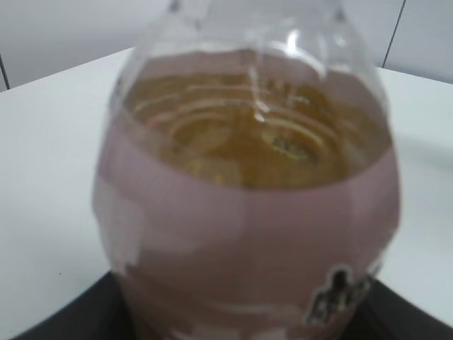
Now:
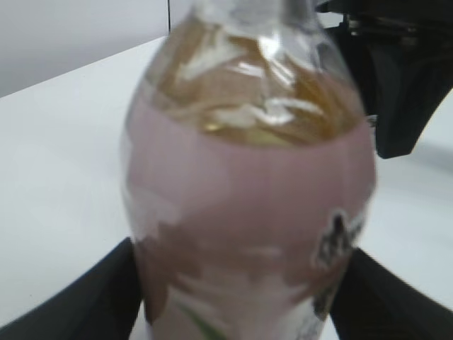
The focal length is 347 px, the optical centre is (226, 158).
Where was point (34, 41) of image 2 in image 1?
[64, 29]
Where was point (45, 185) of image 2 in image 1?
[73, 171]
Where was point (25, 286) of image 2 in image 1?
[51, 268]
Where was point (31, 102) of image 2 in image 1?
[60, 89]
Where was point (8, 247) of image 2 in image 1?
[36, 229]
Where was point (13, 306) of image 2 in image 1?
[40, 287]
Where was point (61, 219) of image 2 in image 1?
[87, 204]
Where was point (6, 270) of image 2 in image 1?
[34, 251]
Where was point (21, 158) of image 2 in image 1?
[50, 143]
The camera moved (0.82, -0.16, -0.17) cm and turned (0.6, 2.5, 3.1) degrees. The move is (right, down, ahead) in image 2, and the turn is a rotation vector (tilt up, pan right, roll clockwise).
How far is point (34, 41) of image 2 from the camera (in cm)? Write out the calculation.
Same point in image 1: (64, 29)
Lens distortion: small
With the camera's turn undone = (64, 29) rotated by (-0.6, -2.5, -3.1) degrees = (39, 40)
Shift in x = 39 − 34 = 5 px, too small to triangulate
Depth by eye ≈ 52.7 cm
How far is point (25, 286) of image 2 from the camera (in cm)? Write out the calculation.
Same point in image 1: (51, 268)
Lens distortion: small
With the camera's turn undone = (51, 268) rotated by (-0.6, -2.5, -3.1) degrees = (37, 285)
Shift in x = 37 − 25 = 12 px
Pixels from centre = 37 − 226 = -189 px
Depth = (focal length × move right − pixels from centre × move ahead) ÷ shift = (347 × 0.82 − (-189) × (-0.17)) ÷ 12 = (284.54 − 32.13) ÷ 12 = 252.41 ÷ 12 = 21.0 cm
